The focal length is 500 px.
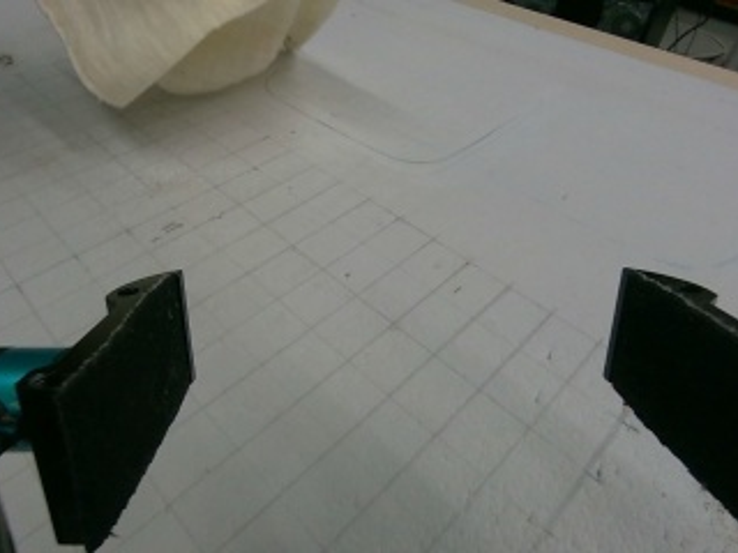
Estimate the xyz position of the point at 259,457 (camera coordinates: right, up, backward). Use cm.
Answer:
(-3.3, -5.5, -15.0)

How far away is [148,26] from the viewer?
0.236 metres

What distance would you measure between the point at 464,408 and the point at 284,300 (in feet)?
0.254

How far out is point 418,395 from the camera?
167mm

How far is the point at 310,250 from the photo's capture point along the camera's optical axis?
0.213 m

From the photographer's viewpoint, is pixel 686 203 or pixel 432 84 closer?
pixel 686 203

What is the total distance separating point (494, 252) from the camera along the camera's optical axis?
21.8cm

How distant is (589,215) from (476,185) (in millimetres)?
54

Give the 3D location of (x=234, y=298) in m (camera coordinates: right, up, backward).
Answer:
(-0.053, -0.009, -0.193)

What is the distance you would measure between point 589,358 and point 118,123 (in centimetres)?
26.9

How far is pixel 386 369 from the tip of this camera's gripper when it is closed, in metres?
0.066

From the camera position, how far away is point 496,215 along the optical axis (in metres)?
0.236

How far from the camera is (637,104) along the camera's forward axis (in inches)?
12.51

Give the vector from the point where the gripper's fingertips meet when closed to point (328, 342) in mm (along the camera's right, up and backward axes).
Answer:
(-18, -17, -68)

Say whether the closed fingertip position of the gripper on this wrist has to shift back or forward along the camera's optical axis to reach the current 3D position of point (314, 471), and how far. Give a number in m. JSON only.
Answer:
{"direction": "forward", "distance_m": 0.035}

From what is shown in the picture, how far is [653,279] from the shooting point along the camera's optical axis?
8.9cm

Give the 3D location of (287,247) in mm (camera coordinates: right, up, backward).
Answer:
(-35, 12, -213)

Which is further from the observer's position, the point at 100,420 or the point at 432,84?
the point at 432,84

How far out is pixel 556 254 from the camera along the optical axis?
0.720 ft

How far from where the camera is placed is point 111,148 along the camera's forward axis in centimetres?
26.1

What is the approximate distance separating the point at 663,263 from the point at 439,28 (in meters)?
0.267

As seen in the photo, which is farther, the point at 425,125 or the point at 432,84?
the point at 432,84

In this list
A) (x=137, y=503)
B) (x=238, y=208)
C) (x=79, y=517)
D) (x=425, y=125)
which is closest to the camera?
(x=79, y=517)

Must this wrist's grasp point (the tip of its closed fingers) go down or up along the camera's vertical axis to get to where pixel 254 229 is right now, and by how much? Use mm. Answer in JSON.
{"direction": "up", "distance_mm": 27}

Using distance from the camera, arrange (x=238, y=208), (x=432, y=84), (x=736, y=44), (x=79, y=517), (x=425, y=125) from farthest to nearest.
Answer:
1. (x=736, y=44)
2. (x=432, y=84)
3. (x=425, y=125)
4. (x=238, y=208)
5. (x=79, y=517)

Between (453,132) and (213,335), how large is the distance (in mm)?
180

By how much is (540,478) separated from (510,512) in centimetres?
1.5
